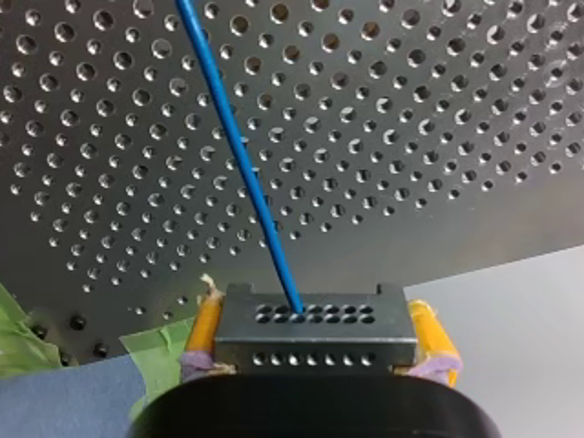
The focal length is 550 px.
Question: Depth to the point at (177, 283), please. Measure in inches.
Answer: 14.3in

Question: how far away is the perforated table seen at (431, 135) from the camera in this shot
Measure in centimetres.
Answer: 30.7cm

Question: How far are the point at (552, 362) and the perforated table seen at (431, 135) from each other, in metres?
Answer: 0.250m

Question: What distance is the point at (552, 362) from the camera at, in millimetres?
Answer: 440mm

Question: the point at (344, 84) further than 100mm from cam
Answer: Yes

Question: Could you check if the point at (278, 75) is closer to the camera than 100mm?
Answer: No

